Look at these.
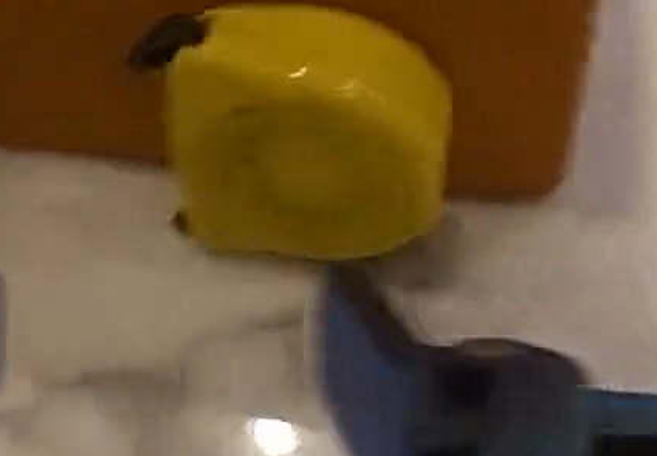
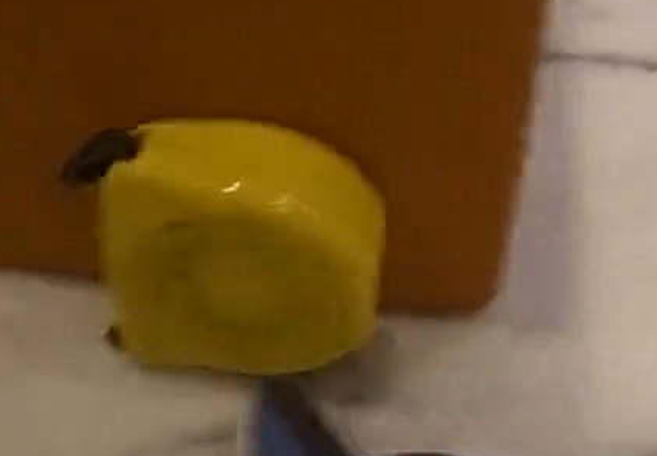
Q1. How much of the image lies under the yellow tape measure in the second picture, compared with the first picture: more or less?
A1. less

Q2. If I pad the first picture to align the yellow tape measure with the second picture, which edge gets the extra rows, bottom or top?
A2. top

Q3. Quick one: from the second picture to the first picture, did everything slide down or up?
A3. up

